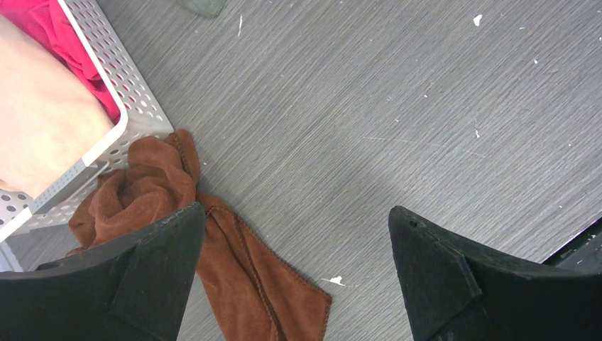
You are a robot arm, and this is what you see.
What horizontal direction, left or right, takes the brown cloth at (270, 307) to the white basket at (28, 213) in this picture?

left

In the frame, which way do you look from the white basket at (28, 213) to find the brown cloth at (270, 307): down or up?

down

